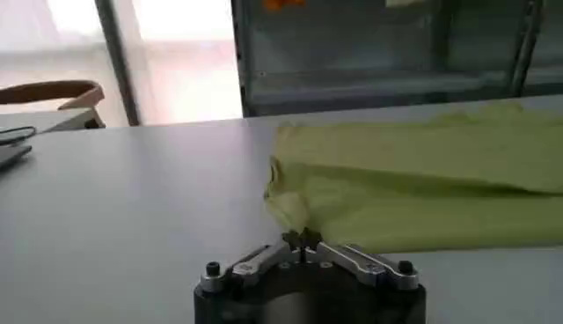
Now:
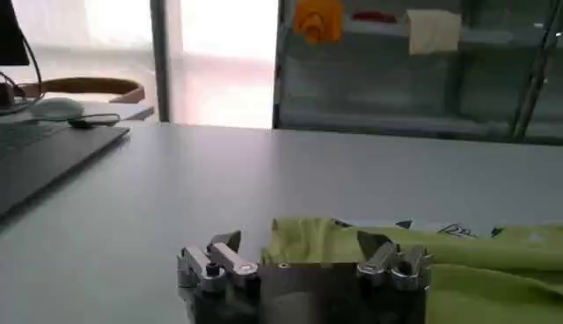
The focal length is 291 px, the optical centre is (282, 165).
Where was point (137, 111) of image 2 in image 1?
[66, 119]
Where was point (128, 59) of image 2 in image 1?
[81, 57]
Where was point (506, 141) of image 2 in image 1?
[503, 96]
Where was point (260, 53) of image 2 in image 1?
[224, 31]
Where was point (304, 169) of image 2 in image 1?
[249, 175]
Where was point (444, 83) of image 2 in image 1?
[430, 37]
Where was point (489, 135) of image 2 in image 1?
[484, 89]
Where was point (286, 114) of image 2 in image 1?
[257, 94]
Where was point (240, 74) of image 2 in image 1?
[206, 57]
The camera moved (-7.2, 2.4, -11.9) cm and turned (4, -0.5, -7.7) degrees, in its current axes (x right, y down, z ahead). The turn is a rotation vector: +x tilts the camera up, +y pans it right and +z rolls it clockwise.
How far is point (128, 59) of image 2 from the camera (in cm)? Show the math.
In image 1: (81, 57)
Lens distortion: small
With the camera's turn undone = (81, 57) rotated by (-4, 0.5, 7.7) degrees = (104, 55)
Disparity in x = 104 − 128 = -24 px
Pixels from centre = 104 − 282 = -178 px
Depth = (focal length × move right − pixels from centre × move ahead) / disparity = (291 × (-7.2) − (-178) × (-11.9)) / (-24) = (-2095.2 − 2118.2) / (-24) = -4213.4 / (-24) = 175.6 cm
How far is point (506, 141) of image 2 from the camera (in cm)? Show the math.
In image 1: (503, 96)
Lens distortion: small
With the camera's turn undone = (503, 96) rotated by (-4, 0.5, 7.7) degrees = (511, 147)
Disparity in y = 147 − 141 = 6 px, too small to triangulate
Depth ≈ 117.9 cm
